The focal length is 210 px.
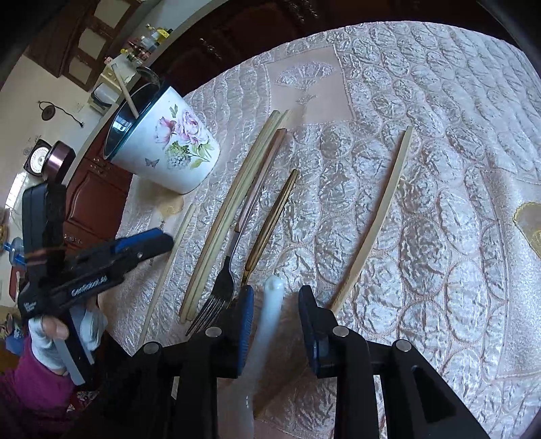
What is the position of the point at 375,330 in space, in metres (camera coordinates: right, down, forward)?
(0.054, 0.048, 0.093)

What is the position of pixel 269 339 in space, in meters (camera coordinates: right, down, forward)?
(-0.002, 0.062, 0.120)

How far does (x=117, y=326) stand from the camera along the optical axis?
234mm

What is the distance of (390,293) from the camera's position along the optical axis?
0.10 m

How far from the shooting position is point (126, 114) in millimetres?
201

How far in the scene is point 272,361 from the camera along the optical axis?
11.6cm

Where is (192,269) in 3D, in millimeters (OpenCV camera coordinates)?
(-76, 28, 186)

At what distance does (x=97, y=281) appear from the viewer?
0.362 feet

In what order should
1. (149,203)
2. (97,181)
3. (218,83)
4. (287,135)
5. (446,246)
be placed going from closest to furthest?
(446,246)
(287,135)
(218,83)
(149,203)
(97,181)

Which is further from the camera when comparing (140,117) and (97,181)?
(97,181)

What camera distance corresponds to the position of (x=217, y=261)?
0.566 ft

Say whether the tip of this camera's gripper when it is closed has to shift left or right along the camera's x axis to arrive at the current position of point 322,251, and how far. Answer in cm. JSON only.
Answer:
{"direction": "right", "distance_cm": 3.0}

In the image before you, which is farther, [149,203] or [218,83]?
[149,203]

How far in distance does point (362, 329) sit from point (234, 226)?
129 millimetres

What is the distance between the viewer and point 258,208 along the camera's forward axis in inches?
6.73

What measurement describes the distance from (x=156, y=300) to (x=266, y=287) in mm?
149

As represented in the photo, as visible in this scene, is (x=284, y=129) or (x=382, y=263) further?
(x=284, y=129)

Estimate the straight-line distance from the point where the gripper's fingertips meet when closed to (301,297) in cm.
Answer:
2.5

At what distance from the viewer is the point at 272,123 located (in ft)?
0.67

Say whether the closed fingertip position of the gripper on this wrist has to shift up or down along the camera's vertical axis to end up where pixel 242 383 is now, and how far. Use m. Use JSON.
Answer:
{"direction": "down", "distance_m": 0.059}

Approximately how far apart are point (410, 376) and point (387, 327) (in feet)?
0.14

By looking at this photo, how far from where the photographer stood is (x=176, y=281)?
193 millimetres

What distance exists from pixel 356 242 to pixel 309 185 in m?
0.06

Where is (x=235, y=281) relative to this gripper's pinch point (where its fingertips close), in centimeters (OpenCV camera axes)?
(-3.0, -0.5, 2.7)

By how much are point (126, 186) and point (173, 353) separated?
53.24 inches

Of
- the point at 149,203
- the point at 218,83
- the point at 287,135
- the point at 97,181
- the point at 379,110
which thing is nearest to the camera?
the point at 379,110

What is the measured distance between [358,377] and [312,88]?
259mm
